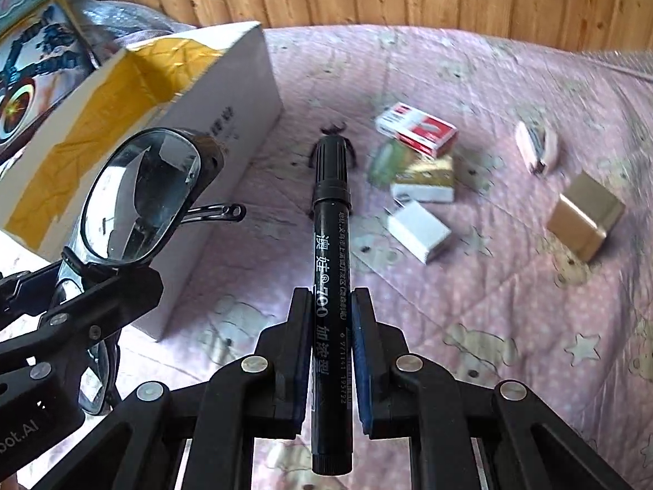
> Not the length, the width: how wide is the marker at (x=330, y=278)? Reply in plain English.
12 mm wide.
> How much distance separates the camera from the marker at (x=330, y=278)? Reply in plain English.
It's 118 mm away.
